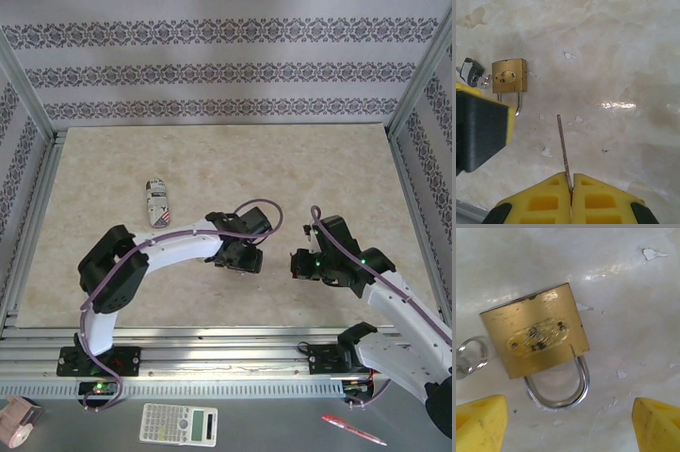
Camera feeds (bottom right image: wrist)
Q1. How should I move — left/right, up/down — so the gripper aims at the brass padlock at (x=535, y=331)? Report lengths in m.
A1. left by 0.018 meters, then up by 0.030 meters

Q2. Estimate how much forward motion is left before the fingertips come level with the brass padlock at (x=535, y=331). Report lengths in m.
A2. 0.020 meters

